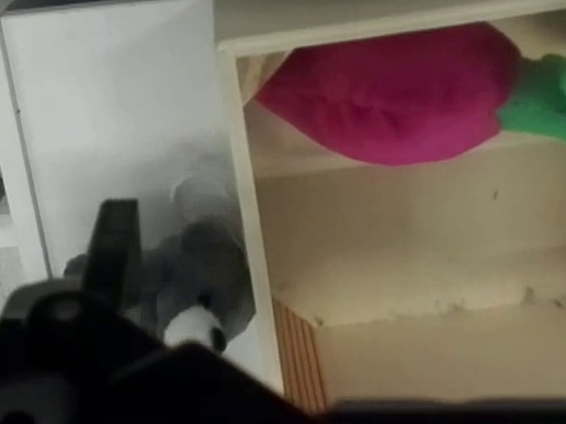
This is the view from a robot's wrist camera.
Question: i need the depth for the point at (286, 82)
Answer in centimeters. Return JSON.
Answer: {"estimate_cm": 21.9}

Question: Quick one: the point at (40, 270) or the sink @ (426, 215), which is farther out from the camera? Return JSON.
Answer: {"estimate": null}

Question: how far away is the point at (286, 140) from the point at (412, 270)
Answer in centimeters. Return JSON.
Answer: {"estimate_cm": 6.7}

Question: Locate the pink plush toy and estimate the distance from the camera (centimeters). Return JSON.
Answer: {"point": [472, 91], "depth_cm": 20.5}

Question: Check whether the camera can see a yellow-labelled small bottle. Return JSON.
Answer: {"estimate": false}

